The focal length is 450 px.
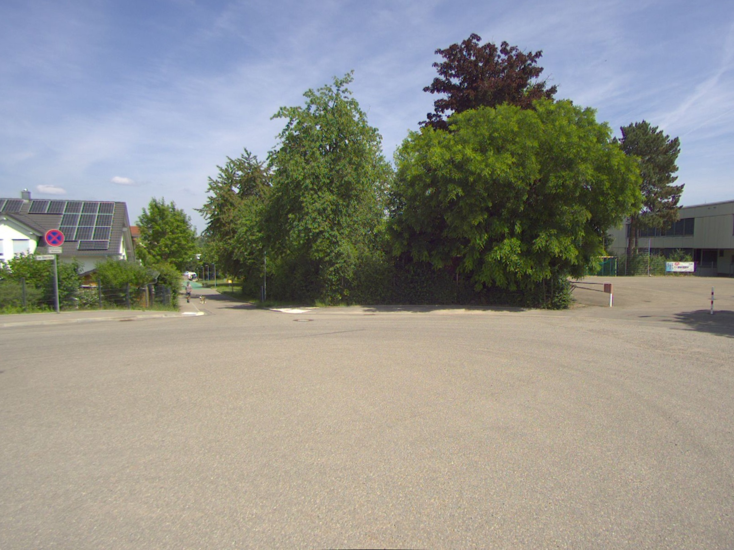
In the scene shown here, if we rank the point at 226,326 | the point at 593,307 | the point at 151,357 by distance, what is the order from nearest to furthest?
the point at 151,357 < the point at 226,326 < the point at 593,307

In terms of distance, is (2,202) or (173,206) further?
(173,206)

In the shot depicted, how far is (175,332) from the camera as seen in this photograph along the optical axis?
1218 cm

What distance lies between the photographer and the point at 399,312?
60.9 ft

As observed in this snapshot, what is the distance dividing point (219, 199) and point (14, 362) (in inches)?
1568

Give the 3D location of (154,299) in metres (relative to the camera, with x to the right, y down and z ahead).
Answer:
(-9.82, 1.09, 21.11)

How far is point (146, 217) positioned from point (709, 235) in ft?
218

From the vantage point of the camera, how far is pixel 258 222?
85.3 feet

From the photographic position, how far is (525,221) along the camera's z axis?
20.1 meters

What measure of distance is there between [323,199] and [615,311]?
14.2m

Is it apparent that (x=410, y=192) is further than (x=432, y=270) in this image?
No

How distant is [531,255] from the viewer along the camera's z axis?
1980 cm

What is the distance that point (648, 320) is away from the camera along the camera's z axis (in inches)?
610

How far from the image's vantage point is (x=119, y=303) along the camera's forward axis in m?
19.5

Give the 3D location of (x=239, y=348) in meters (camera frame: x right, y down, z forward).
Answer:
(-2.65, 1.47, 9.44)

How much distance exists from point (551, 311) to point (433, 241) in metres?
6.54

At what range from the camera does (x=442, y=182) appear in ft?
61.6

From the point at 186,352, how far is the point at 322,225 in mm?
14783

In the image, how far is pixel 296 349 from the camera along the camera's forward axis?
9306mm

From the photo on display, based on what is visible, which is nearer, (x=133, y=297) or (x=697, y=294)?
(x=133, y=297)

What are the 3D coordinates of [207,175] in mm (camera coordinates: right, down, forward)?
(-17657, -10579, 50483)

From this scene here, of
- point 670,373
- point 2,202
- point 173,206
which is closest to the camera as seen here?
point 670,373

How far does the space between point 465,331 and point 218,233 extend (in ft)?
130
